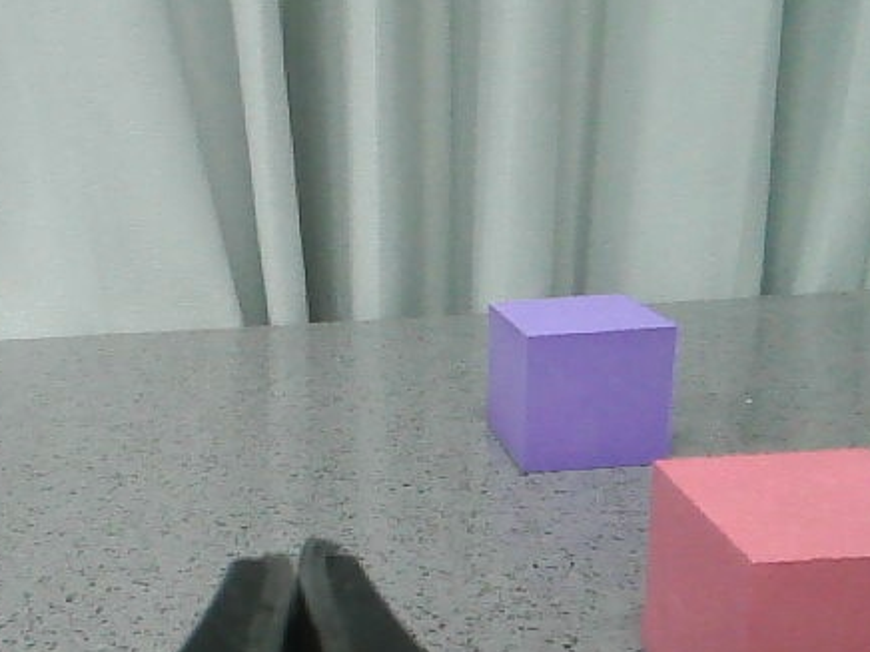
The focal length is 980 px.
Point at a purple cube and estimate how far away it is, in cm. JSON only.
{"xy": [583, 379], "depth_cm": 39.5}
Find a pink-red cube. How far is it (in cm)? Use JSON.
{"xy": [793, 607], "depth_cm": 21.8}
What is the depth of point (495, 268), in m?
0.666
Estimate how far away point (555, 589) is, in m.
0.320
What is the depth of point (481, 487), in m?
0.396
